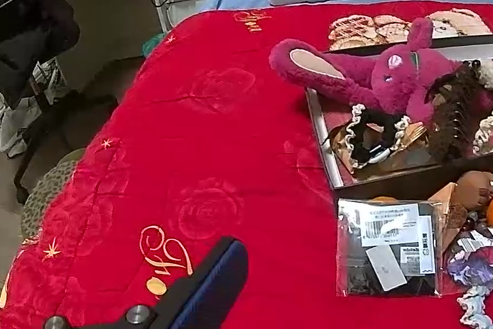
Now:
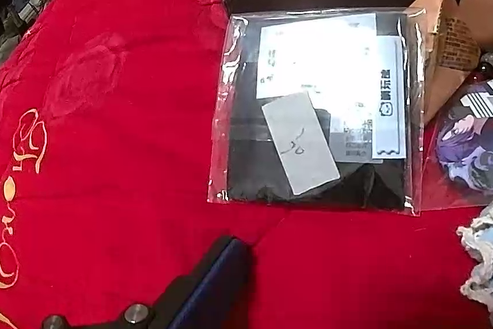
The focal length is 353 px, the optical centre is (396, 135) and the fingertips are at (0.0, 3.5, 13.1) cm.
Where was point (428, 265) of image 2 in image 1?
[446, 316]
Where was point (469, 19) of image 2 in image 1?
[461, 195]
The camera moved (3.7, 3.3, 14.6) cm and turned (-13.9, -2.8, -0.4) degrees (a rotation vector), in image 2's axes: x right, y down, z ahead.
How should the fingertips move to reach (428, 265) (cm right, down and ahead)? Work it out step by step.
Match in image 1: (446, 316)
Lens distortion: too large to triangulate
Depth by eye ≈ 10.3 cm
Right of the camera ≈ 1.0 cm
Down from the camera ≈ 4.0 cm
Offset = (right, down, depth) - fingertips = (1.0, 4.0, 10.3) - (0.0, 3.5, 13.1) = (1.0, 0.5, -2.8) cm
Between the fingers? maybe
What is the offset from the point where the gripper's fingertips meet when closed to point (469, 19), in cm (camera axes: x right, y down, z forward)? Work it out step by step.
Match in image 1: (461, 195)
Lens distortion: too large to triangulate
Depth by eye ≈ 15.5 cm
Right of the camera ≈ 3.4 cm
Down from the camera ≈ -5.4 cm
Offset = (right, down, depth) - fingertips = (3.4, -5.4, 15.5) - (0.0, 3.5, 13.1) = (3.4, -8.9, 2.4) cm
Between the fingers? no
